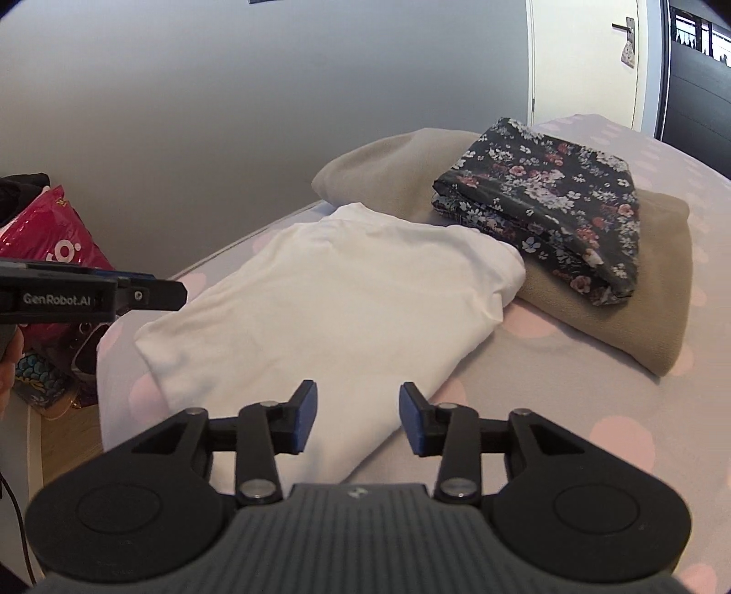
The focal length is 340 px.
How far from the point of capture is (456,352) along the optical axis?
245 mm

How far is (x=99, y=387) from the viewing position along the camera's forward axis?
0.354 m

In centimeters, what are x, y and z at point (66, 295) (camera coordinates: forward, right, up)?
(9.1, -10.6, 0.4)

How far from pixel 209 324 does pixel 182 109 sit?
1.025 meters

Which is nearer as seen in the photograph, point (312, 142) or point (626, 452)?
point (626, 452)

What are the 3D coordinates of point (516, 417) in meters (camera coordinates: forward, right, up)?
(0.082, 0.044, -0.031)

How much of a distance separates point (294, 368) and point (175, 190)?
1115mm

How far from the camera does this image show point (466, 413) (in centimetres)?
8.9

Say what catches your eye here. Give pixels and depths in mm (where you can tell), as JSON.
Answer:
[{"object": "floral garment", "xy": [548, 201], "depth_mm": 306}, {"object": "bed", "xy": [571, 411], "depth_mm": 231}, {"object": "white shirt", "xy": [329, 301], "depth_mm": 295}, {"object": "beige blanket", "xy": [658, 283]}, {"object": "pink bag", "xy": [50, 237]}]

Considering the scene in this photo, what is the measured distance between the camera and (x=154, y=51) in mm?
727

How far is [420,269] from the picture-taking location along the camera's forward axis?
1.026 ft

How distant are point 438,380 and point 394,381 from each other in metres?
0.032

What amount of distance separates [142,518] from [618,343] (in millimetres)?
346

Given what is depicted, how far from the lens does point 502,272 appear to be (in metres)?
0.279

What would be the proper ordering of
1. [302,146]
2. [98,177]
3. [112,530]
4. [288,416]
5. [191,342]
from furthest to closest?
1. [302,146]
2. [98,177]
3. [191,342]
4. [288,416]
5. [112,530]

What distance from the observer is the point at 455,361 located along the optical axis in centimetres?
24.4

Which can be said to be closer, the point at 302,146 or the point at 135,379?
the point at 135,379

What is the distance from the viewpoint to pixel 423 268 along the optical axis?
31.1cm
